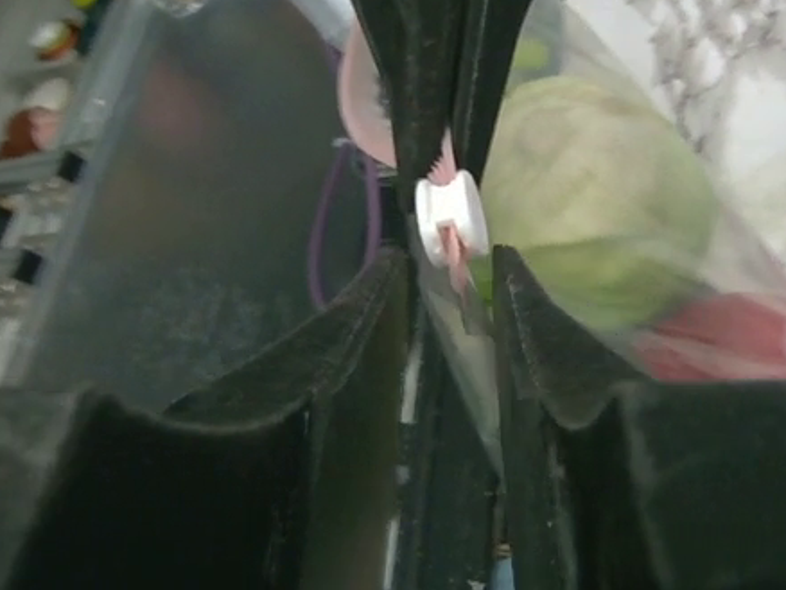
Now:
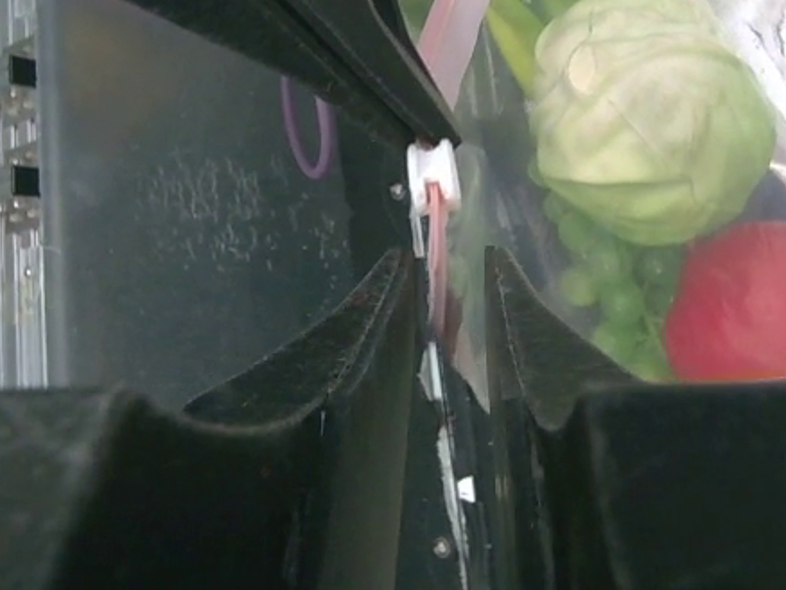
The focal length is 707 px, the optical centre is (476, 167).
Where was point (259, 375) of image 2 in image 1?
on the gripper
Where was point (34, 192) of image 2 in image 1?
[31, 281]
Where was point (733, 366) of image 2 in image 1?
hidden
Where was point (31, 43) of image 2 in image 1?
[88, 146]
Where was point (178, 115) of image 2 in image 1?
[202, 236]
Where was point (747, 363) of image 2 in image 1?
hidden
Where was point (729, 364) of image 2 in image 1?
hidden
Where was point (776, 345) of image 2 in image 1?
out of view
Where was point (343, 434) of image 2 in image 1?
on the gripper
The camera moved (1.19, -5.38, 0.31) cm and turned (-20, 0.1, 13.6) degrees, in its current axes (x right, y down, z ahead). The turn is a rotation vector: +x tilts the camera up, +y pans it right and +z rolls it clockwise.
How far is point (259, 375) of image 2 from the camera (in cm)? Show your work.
In image 1: it moves with the camera, so can't triangulate
Estimated depth ≈ 8.1 cm
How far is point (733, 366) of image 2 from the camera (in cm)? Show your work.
In image 1: hidden, so can't triangulate
Estimated depth ≈ 22.7 cm
